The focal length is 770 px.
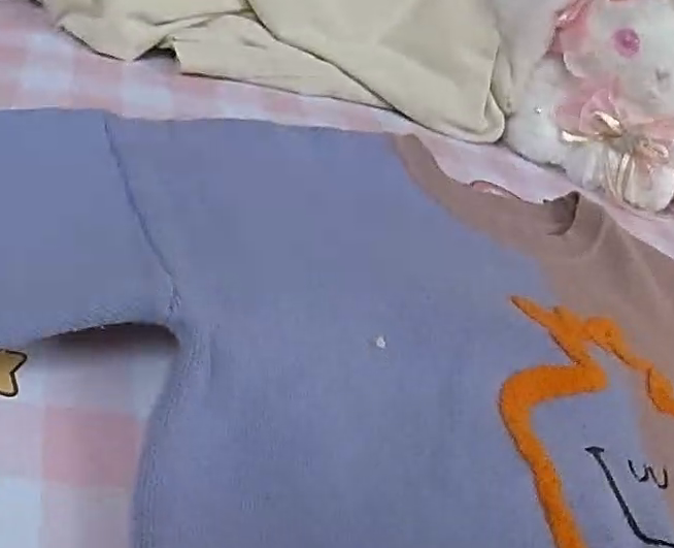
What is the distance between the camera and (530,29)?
0.504m

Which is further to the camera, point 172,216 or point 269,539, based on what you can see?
point 172,216

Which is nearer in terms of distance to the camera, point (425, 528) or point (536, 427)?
point (425, 528)

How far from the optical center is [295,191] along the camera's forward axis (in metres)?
0.329

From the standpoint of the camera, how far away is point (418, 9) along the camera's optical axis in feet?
1.628

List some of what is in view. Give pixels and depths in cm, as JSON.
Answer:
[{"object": "two-tone sweater", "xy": [343, 390], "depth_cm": 23.4}, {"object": "white plush rabbit", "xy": [621, 81], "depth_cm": 49.7}]

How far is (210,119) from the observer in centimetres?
35.4

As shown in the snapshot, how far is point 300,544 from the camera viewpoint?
0.186 meters

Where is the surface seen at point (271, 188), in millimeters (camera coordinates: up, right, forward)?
(36, -26, 323)

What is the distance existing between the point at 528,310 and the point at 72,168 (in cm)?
19.6

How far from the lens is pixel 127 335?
0.234m

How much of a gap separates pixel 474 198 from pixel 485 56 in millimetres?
154

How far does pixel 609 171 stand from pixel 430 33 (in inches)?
6.18

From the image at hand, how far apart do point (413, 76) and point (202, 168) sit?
0.220m

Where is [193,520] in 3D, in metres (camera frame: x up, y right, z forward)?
(-0.061, -0.035, 0.182)

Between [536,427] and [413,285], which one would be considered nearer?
[536,427]

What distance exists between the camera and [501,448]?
9.79 inches

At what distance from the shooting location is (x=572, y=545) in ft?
0.750
